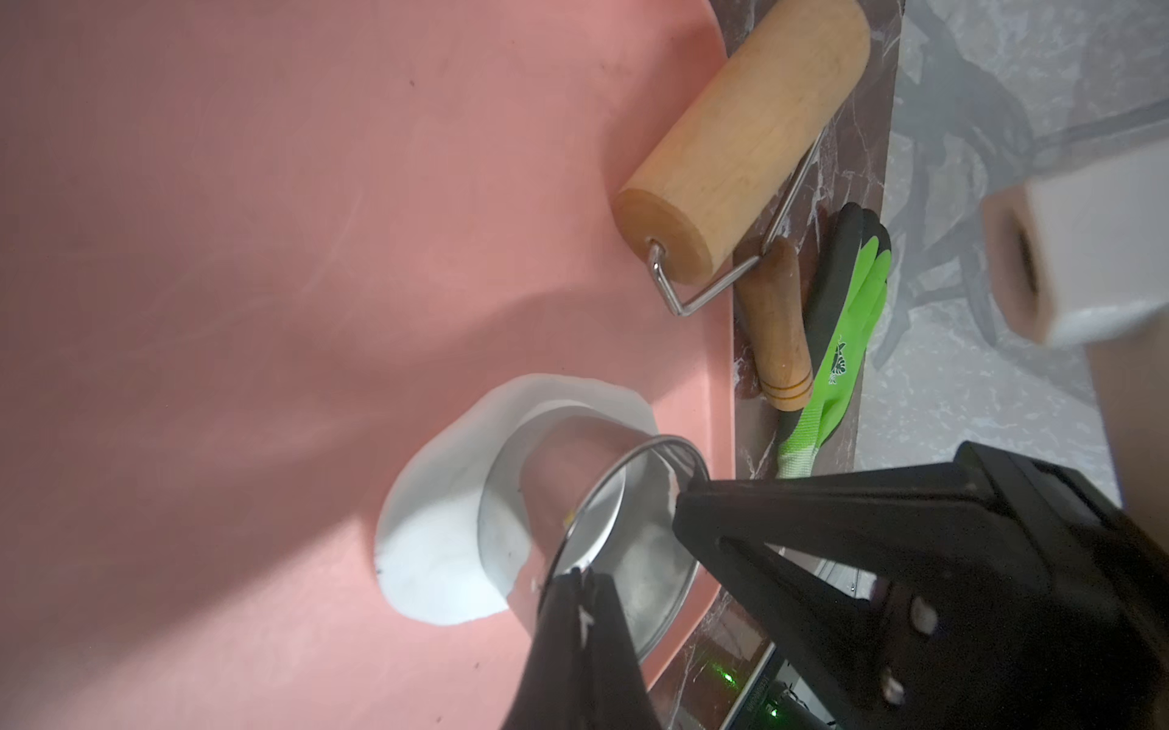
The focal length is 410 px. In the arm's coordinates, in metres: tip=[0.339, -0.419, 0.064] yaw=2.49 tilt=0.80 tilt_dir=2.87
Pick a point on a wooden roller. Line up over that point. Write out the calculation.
Wooden roller: pixel (708, 178)
Where the gripper would land: (498, 529)
Error right in the image: about 0.057 m
Error up in the image: about 0.094 m
Image right, in the arm's axes = (cos(yaw), sin(yaw)) = (cos(2.49), sin(2.49)) = (-0.795, 0.606)
Image up, in the arm's axes = (-sin(yaw), cos(yaw)) = (-0.606, -0.795)
Move = error right * image right + error up * image up = 0.057 * (-0.795, 0.606) + 0.094 * (-0.606, -0.795) = (-0.102, -0.040) m
Target = tip + move = (0.339, -0.419) + (-0.102, -0.040) = (0.237, -0.459) m
Length of the move = sqrt((-0.102)^2 + (-0.040)^2) = 0.110 m
Lined up before the move (within 0.02 m)? 0.110 >= 0.02, so no
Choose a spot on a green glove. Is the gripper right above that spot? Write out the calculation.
Green glove: pixel (842, 348)
Where the gripper would land: (498, 529)
Error right in the image: about 0.302 m
Error up in the image: about 0.016 m
Image right, in the arm's axes = (cos(yaw), sin(yaw)) = (cos(2.49), sin(2.49)) = (-0.795, 0.606)
Image up, in the arm's axes = (-sin(yaw), cos(yaw)) = (-0.606, -0.795)
Move = error right * image right + error up * image up = 0.302 * (-0.795, 0.606) + 0.016 * (-0.606, -0.795) = (-0.250, 0.170) m
Target = tip + move = (0.339, -0.419) + (-0.250, 0.170) = (0.089, -0.249) m
Length of the move = sqrt((-0.250)^2 + 0.170^2) = 0.302 m
Lined up (within 0.02 m)? 0.302 >= 0.02, so no
